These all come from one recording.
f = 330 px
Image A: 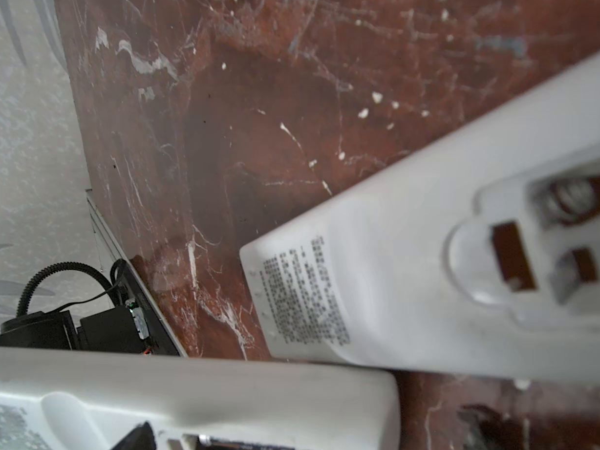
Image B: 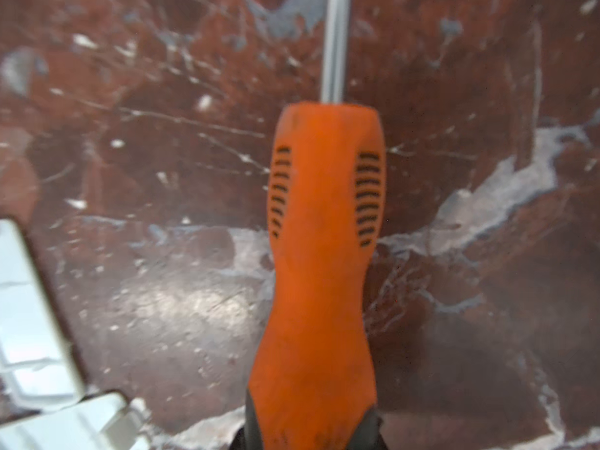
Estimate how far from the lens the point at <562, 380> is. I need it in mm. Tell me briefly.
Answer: Somewhere near 92 mm.
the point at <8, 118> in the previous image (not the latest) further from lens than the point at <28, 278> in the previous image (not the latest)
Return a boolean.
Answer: False
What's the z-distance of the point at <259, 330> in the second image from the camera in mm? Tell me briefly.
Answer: Looks like 98 mm.
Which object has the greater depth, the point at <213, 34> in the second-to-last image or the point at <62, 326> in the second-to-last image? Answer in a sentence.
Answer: I think the point at <62, 326> in the second-to-last image.
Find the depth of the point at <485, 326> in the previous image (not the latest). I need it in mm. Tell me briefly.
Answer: Estimated at 62 mm.
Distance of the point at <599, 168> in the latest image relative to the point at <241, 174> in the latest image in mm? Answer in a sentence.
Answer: The distance is about 85 mm.
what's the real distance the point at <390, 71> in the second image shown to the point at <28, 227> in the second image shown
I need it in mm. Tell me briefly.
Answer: Straight line: 106 mm.
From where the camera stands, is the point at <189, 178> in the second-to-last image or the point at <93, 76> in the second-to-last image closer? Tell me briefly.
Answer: The point at <189, 178> in the second-to-last image, I think.
